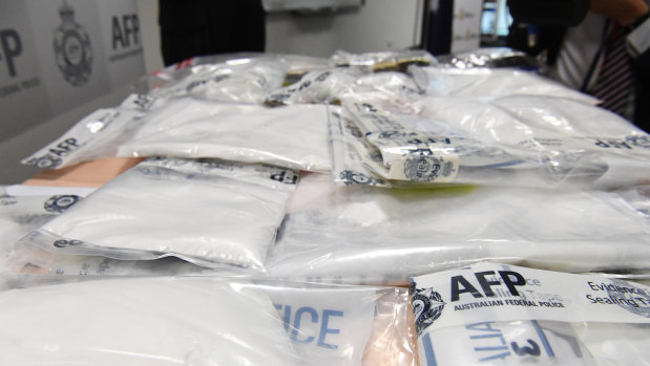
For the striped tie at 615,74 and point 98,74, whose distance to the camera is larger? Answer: Point 98,74
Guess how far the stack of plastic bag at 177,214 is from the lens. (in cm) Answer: 55.3 centimetres
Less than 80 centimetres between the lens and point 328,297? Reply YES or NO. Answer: YES
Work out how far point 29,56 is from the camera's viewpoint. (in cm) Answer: 126.2 centimetres
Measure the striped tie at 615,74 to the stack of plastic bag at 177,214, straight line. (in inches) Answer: 47.0 inches
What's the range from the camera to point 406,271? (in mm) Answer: 495 millimetres
